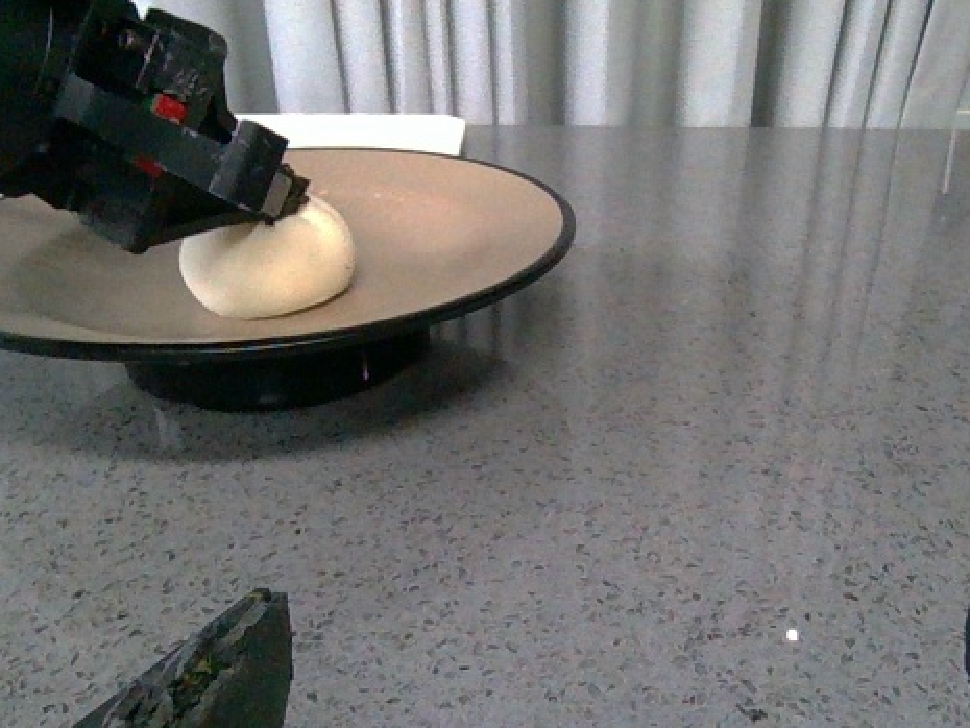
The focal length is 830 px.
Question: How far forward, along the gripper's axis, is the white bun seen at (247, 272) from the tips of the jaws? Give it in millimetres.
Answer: Close to 192 mm.

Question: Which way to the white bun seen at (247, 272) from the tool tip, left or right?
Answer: Left, judging by the image.

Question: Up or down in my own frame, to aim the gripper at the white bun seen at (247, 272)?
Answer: It's down.

